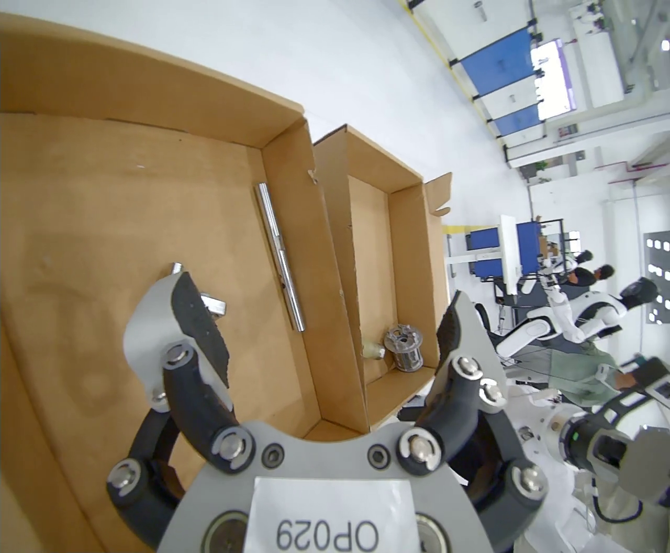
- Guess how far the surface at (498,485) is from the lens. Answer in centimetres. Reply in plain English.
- 6.2 centimetres.
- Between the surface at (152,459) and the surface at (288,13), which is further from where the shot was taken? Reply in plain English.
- I think the surface at (288,13).
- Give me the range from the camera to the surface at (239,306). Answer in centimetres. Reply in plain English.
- Close to 21.9 centimetres.
